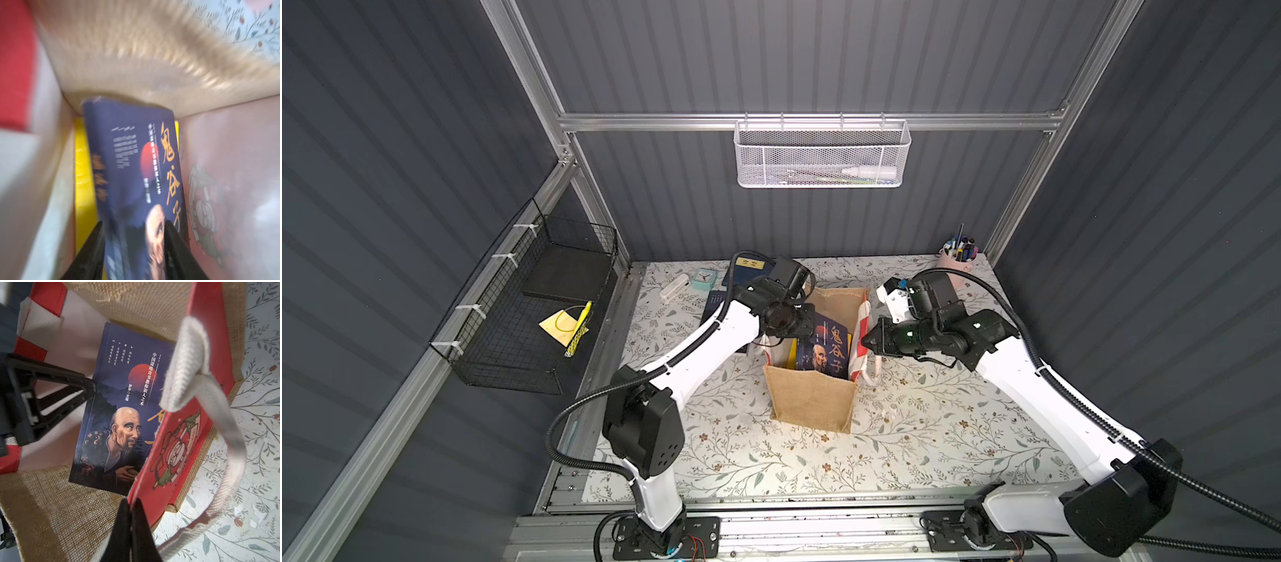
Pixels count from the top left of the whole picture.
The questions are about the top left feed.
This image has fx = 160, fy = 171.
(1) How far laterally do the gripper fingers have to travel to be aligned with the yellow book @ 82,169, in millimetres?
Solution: left by 54 millimetres
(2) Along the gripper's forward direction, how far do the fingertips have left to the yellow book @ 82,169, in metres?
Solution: 0.073 metres
